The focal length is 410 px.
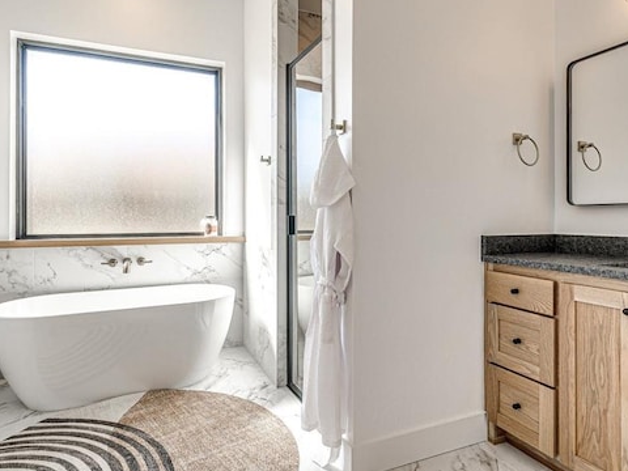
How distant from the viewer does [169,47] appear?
2.96 metres

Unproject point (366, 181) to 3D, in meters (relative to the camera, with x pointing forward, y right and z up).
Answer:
(1.65, 0.21, 0.22)

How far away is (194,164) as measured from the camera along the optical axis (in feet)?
10.5

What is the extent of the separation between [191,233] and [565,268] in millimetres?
2505

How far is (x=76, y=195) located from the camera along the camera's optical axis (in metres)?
2.86

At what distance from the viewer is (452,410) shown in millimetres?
1864

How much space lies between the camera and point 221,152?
3231 mm

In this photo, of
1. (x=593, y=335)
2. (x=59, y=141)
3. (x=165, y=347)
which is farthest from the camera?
(x=59, y=141)

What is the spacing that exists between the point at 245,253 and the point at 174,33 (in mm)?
1727

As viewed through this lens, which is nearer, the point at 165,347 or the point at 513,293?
the point at 513,293

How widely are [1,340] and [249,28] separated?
2.56 m

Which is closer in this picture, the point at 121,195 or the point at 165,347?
the point at 165,347

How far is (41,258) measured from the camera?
8.78 feet

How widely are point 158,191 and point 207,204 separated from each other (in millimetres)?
373

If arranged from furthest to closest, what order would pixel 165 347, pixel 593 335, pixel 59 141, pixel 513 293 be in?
pixel 59 141, pixel 165 347, pixel 513 293, pixel 593 335

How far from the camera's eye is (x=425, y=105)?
1.75 m

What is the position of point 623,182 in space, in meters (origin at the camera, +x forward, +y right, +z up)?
(1.85, 1.39, 0.24)

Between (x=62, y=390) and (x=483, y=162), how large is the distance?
2395mm

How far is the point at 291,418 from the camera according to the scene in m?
2.14

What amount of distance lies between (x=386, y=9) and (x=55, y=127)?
7.89 ft

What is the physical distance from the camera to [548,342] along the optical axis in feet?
5.38

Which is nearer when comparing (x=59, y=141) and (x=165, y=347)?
(x=165, y=347)

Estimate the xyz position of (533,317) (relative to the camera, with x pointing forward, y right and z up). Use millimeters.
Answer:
(1693, 892, -330)
